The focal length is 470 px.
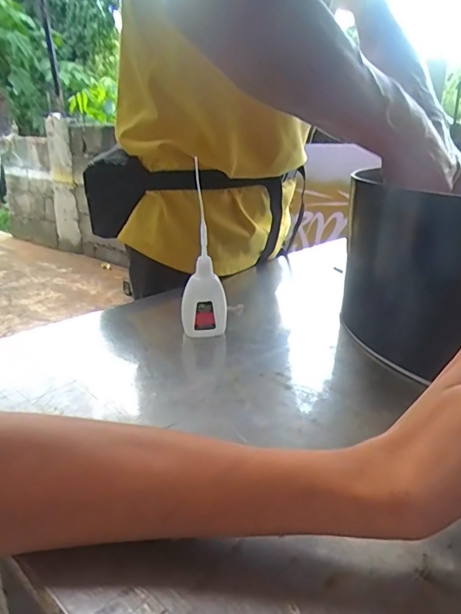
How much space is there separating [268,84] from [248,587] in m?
0.402

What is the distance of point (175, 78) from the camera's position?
527mm

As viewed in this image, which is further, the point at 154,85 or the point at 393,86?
the point at 154,85

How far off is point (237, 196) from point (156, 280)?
15.9 centimetres

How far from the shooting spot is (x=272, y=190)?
648 mm

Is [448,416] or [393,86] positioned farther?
[393,86]

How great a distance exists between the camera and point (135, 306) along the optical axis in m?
0.570

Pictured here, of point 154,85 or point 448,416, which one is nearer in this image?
point 448,416

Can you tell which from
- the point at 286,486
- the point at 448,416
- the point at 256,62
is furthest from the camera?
the point at 256,62

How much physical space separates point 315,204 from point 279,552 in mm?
1887

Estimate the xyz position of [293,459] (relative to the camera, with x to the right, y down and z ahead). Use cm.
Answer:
(2.8, 6.7, 20.8)

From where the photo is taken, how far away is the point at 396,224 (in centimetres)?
45.7

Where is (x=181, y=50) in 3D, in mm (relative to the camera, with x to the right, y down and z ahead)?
(-52, -276, 506)

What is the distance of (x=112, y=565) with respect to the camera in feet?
0.741

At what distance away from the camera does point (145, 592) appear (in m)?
0.214

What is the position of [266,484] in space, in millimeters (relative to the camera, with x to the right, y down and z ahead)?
(16, 77, 205)

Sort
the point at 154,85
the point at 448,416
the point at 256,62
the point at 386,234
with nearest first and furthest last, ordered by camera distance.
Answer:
the point at 448,416 → the point at 256,62 → the point at 386,234 → the point at 154,85

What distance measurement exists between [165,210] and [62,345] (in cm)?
21.6

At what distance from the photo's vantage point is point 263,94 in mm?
446

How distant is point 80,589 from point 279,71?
1.366ft

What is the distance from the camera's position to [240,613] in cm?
20.6

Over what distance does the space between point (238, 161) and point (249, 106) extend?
0.206 feet

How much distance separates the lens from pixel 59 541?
22.2 centimetres
